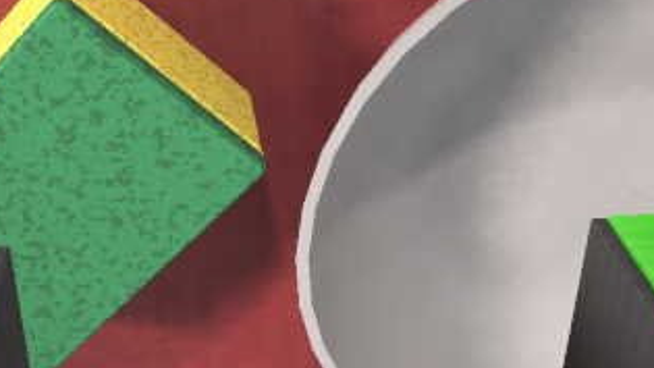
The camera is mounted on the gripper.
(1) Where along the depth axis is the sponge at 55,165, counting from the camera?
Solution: About 22.1 centimetres.
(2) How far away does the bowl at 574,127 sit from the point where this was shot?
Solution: About 28.1 centimetres.
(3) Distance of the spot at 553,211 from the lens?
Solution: About 29.4 centimetres.
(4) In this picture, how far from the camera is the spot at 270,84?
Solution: About 26.4 centimetres.
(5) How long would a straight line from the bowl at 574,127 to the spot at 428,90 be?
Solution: About 4.5 centimetres.
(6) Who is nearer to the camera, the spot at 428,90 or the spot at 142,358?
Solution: The spot at 428,90.
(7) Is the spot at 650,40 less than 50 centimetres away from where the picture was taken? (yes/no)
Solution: Yes.
